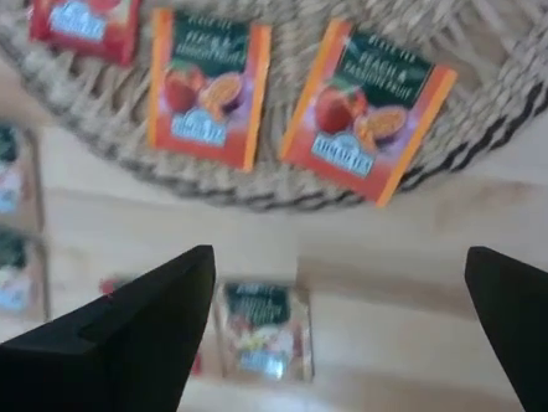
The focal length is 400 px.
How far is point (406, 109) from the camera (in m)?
0.20
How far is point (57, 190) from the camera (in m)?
0.27
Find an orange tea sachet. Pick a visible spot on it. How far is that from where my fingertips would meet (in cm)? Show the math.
Where the fingertips would meet: at (341, 259), depth ≈ 10.9 cm
Orange tea sachet: at (211, 51), depth ≈ 21.3 cm
Ahead = object depth - fingertip depth = 21.3 - 10.9 = 10.4 cm
Right of the fingertips ≈ -5.9 cm
Down from the fingertips ≈ -9.2 cm
Distance = sqrt(ahead^2 + right^2 + down^2) = sqrt(10.4^2 + (-5.9)^2 + (-9.2)^2) = 15.1 cm
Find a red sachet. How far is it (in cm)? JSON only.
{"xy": [84, 16], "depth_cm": 22.4}
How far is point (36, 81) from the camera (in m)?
0.25
